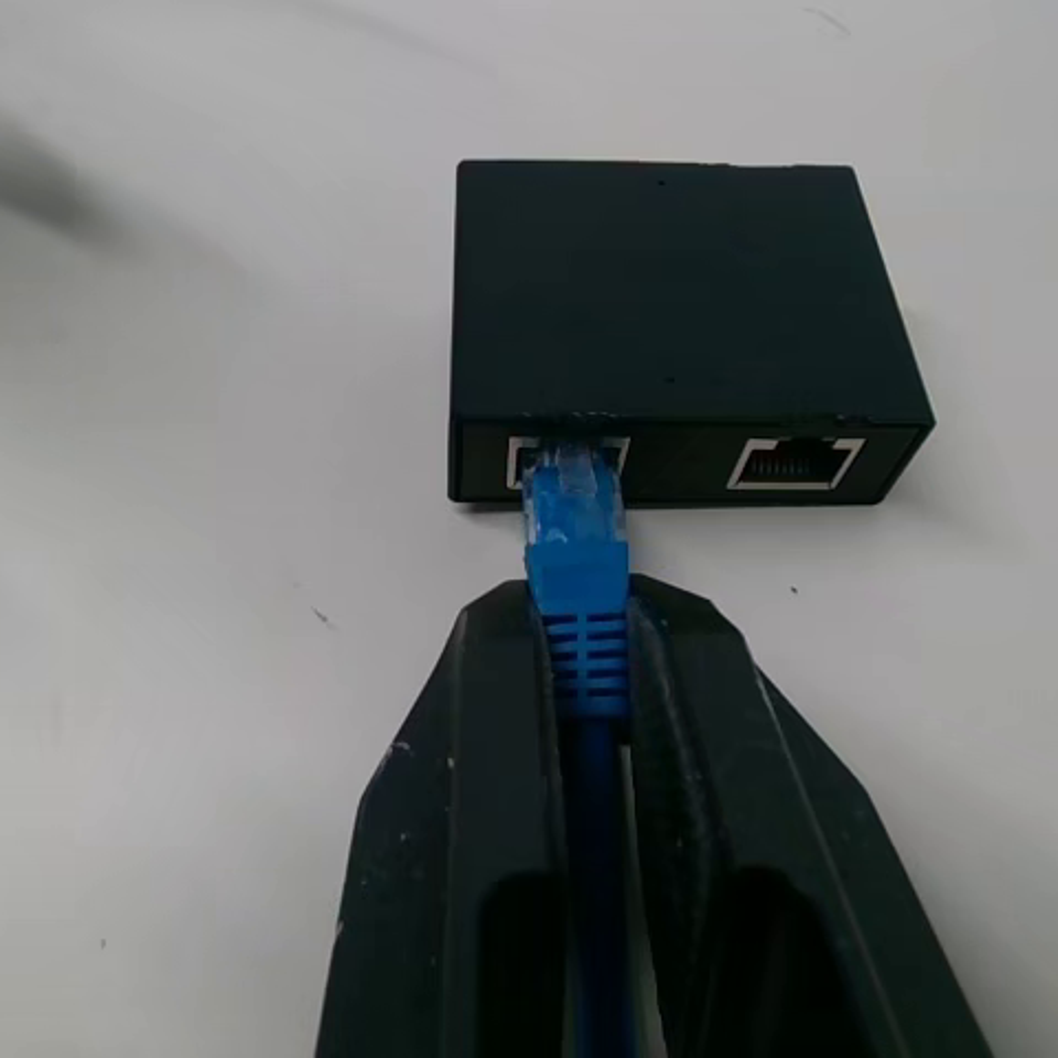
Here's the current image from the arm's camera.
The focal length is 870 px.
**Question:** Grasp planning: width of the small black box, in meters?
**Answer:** Approximately 0.054 meters.

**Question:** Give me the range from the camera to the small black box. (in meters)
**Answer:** Approximately 0.106 meters.

